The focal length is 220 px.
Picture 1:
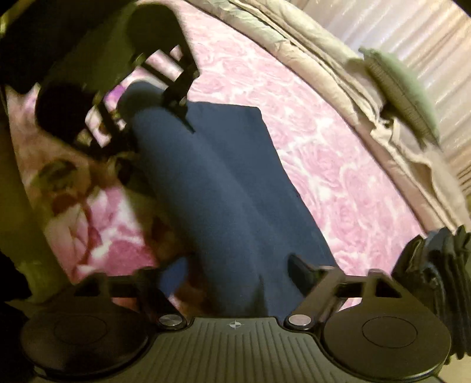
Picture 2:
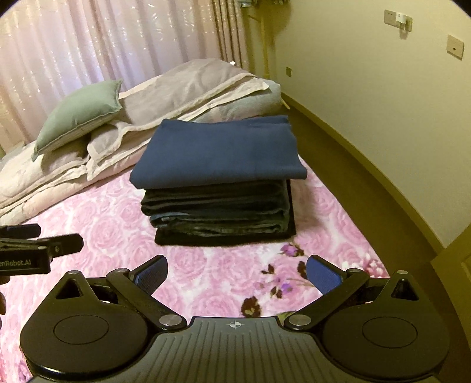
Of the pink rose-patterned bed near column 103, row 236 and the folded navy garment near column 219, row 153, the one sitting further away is the pink rose-patterned bed.
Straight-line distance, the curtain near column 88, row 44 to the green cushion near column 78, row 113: 1136mm.
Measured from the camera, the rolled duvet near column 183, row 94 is 735mm away.
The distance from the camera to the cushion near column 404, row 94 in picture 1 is 445mm.
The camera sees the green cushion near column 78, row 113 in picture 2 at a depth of 595mm.
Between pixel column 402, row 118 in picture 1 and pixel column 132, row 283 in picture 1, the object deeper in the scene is pixel column 402, row 118 in picture 1.
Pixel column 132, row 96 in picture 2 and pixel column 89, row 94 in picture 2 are 237mm apart.
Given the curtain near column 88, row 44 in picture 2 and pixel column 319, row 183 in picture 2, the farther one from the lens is the curtain near column 88, row 44 in picture 2.
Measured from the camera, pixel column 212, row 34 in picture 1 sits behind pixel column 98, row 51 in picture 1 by 397mm.
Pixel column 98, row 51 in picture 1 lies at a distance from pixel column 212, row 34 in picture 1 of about 565mm.
